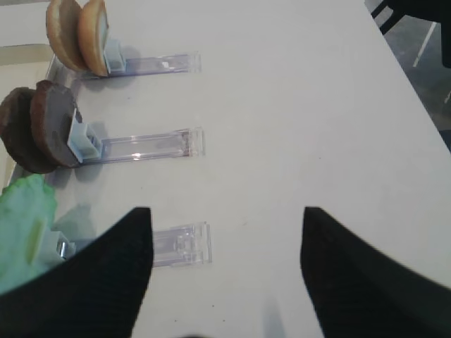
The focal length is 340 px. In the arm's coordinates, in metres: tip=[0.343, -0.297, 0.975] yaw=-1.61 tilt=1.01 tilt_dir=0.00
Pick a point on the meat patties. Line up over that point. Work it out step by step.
Meat patties: pixel (42, 127)
Spot straight below the gripper: (240, 333)
Error right in the picture ≈ -0.175 m
Error up in the picture ≈ 0.159 m
Picture right, in the arm's axes = (cos(yaw), sin(yaw)) = (cos(-1.61), sin(-1.61)) = (-0.039, -0.999)
Picture up, in the arm's axes = (-sin(yaw), cos(yaw)) = (0.999, -0.039)
Move = error right × picture right + error up × picture up = -0.175 × (-0.039, -0.999) + 0.159 × (0.999, -0.039) = (0.166, 0.169) m
Goal = tip + move = (0.343, -0.297) + (0.166, 0.169) = (0.509, -0.128) m
Distance to move = √(0.166² + 0.169²) = 0.237 m
Lined up to begin with (within 0.02 m)? 0.237 ≥ 0.02, so no
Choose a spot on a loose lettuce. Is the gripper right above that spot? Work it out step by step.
Loose lettuce: pixel (25, 225)
Spot straight below the gripper: (240, 333)
Error right in the picture ≈ -0.171 m
Error up in the picture ≈ 0.070 m
Picture right, in the arm's axes = (cos(yaw), sin(yaw)) = (cos(-1.61), sin(-1.61)) = (-0.039, -0.999)
Picture up, in the arm's axes = (-sin(yaw), cos(yaw)) = (0.999, -0.039)
Move = error right × picture right + error up × picture up = -0.171 × (-0.039, -0.999) + 0.070 × (0.999, -0.039) = (0.077, 0.168) m
Goal = tip + move = (0.343, -0.297) + (0.077, 0.168) = (0.420, -0.129) m
Distance to move = √(0.077² + 0.168²) = 0.185 m
Lined up (within 0.02 m)? 0.185 ≥ 0.02, so no
